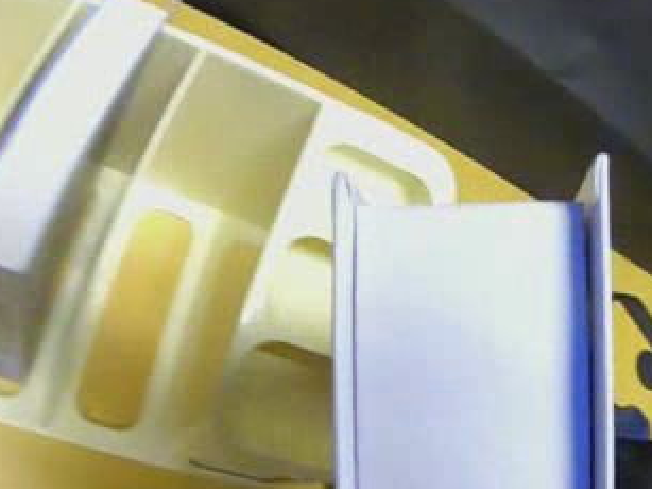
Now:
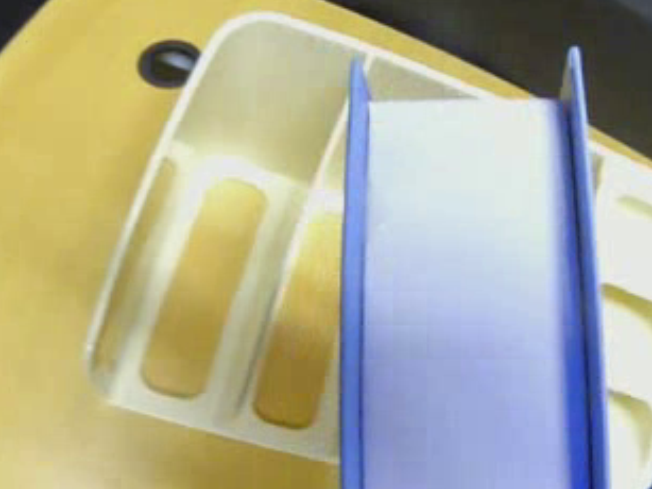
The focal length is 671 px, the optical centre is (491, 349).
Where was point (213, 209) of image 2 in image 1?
out of view
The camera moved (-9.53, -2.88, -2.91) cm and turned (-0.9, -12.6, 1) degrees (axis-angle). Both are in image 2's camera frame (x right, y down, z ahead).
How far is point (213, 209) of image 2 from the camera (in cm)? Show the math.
Same point in image 1: out of view, so can't triangulate
Depth by eye ≈ 44.4 cm
